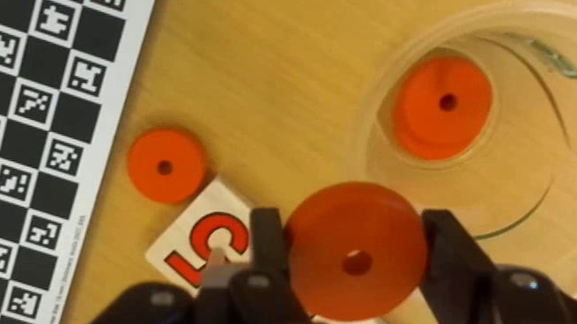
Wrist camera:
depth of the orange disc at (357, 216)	15.5 centimetres
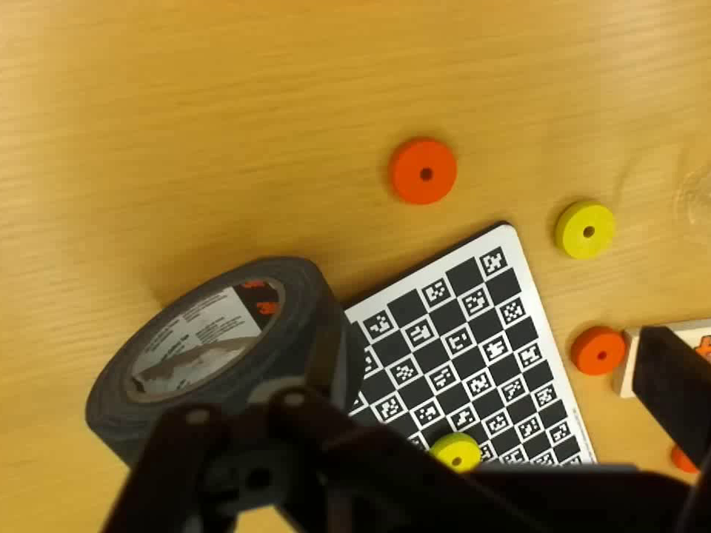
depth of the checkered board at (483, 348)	34.7 centimetres
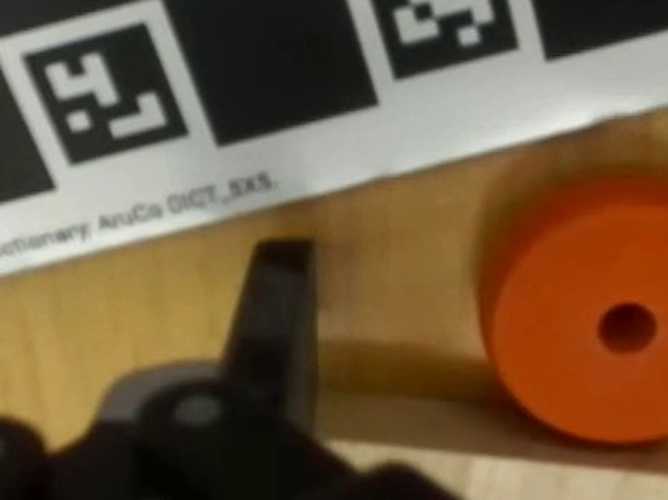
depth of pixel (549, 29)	14.0 centimetres
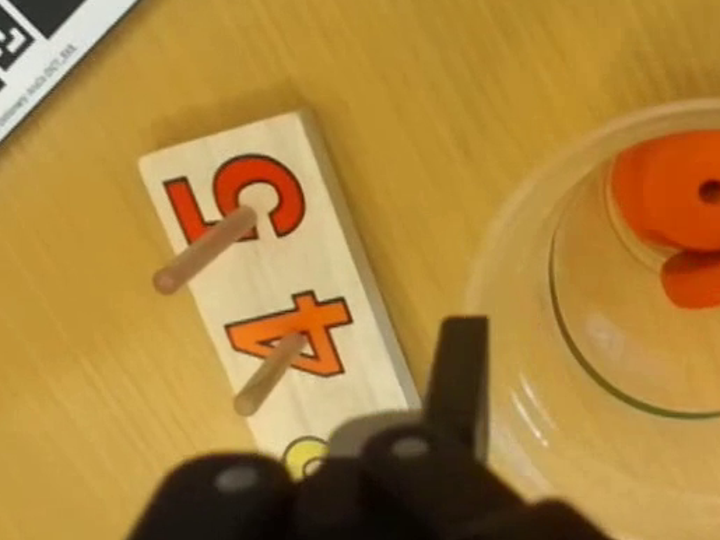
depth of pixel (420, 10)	28.5 centimetres
